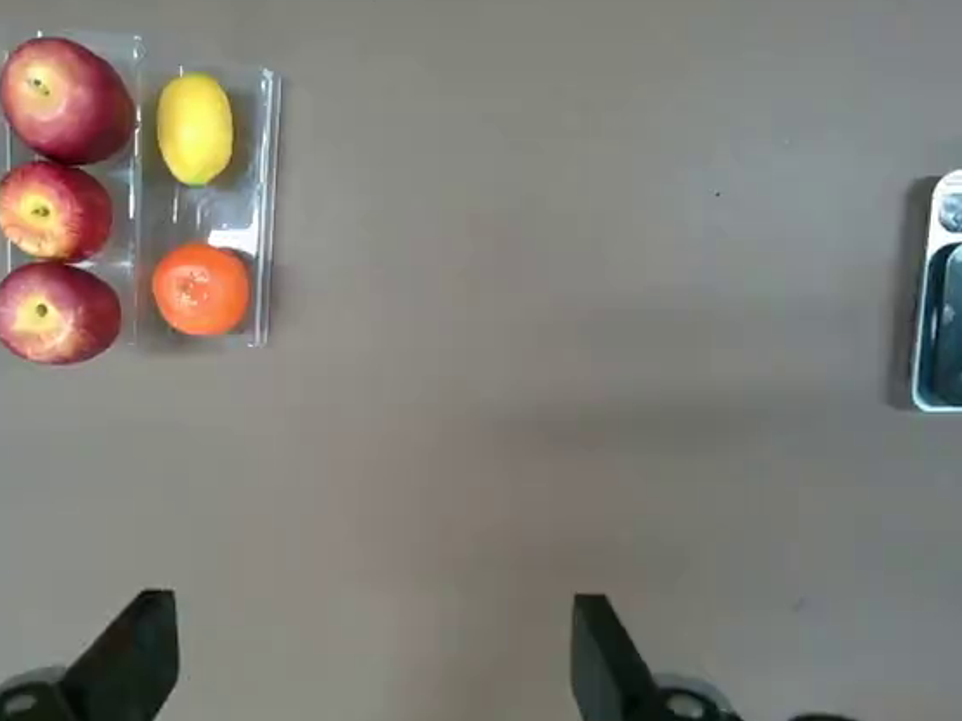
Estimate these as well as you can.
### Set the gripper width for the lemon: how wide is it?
~5.9 cm

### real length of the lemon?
~8.5 cm

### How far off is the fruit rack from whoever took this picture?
~58.2 cm

